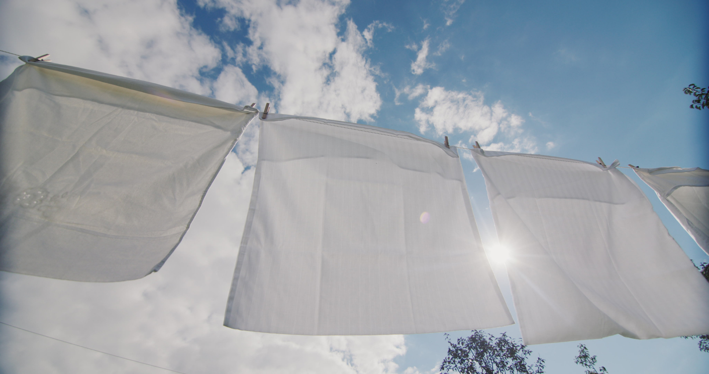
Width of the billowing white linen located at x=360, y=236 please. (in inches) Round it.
21 in
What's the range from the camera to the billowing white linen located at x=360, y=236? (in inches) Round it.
27 in
